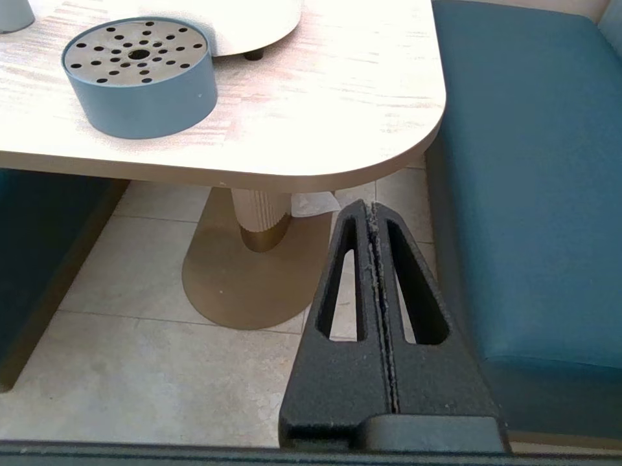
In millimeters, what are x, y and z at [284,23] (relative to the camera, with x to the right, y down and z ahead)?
(-29, -228, 455)

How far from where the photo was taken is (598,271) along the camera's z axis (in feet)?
2.009

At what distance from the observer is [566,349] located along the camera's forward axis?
0.559 m

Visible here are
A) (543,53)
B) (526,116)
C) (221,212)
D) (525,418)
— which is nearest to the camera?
(525,418)

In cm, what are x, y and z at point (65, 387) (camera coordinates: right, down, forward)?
(-54.3, 34.1, 93.4)

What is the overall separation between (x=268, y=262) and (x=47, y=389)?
0.575 metres

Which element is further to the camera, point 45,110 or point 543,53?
point 543,53

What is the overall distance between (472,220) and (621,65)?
2.293 feet

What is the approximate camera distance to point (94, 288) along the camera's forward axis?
1087 mm

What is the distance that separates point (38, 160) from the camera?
35.6 centimetres

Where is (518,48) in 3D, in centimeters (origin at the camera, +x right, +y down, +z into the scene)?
(53.6, -47.8, 105.4)

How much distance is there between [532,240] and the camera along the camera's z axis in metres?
0.654

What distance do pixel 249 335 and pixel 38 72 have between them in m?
0.719

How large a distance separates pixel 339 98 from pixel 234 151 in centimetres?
11.5

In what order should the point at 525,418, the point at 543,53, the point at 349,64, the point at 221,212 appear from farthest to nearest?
the point at 221,212 → the point at 543,53 → the point at 525,418 → the point at 349,64

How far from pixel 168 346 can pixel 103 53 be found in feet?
2.523

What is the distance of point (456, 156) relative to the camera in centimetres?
82.9

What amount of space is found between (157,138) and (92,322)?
824 mm

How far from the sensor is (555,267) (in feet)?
2.015

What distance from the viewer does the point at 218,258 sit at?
3.815 ft

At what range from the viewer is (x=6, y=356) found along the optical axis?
880 mm

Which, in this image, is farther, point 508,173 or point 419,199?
point 419,199

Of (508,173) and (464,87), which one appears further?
(464,87)
